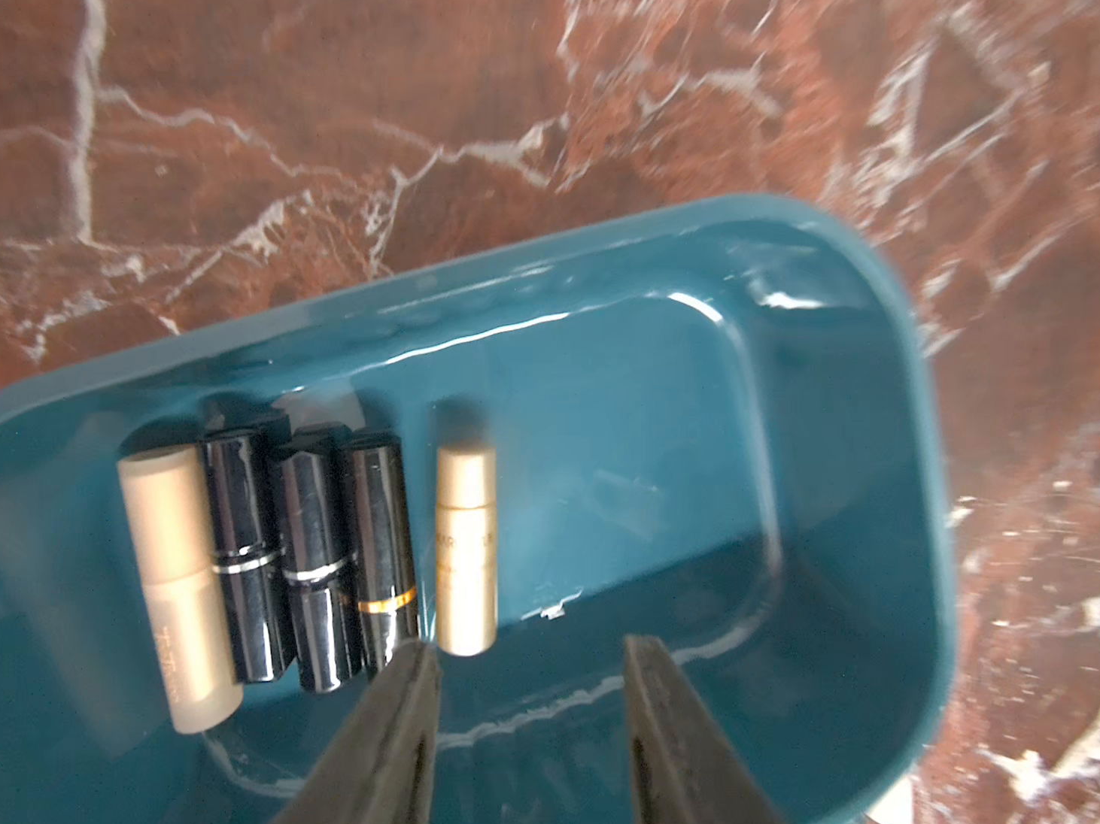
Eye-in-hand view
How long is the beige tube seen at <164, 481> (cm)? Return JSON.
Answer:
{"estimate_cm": 9}
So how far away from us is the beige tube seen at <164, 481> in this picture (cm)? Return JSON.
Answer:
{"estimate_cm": 15}
